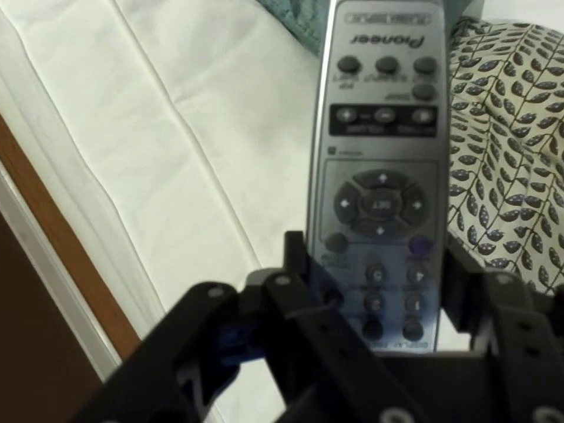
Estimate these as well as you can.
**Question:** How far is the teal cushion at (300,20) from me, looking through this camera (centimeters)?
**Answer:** Estimated at 47 cm.

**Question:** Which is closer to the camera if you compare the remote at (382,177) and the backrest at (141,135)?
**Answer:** The remote, it seems.

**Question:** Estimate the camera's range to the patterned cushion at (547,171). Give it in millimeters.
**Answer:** The depth is 450 mm.

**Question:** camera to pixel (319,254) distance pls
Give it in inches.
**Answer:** Around 6 in.

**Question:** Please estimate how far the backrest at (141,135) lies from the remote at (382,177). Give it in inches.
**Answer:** About 13 in.

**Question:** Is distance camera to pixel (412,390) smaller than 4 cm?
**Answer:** nope

